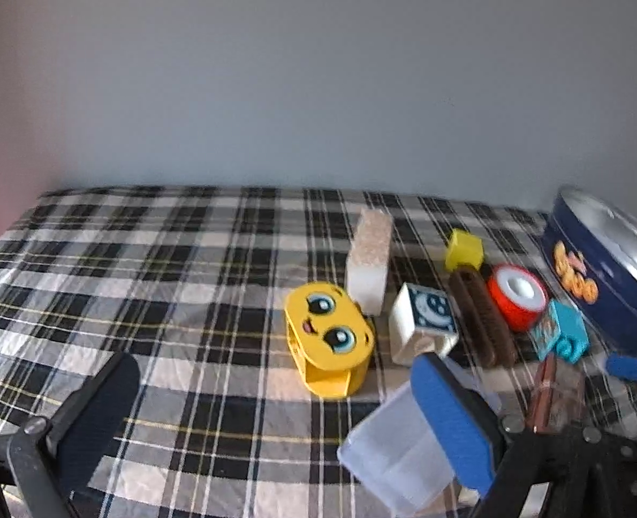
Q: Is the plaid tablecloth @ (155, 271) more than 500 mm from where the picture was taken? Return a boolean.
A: false
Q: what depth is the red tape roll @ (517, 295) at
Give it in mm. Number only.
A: 218
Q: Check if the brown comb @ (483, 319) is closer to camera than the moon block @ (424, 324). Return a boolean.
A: false
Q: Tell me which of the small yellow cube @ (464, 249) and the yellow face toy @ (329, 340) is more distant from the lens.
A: small yellow cube
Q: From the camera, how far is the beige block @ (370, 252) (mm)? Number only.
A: 208
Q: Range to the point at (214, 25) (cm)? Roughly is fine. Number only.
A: 26
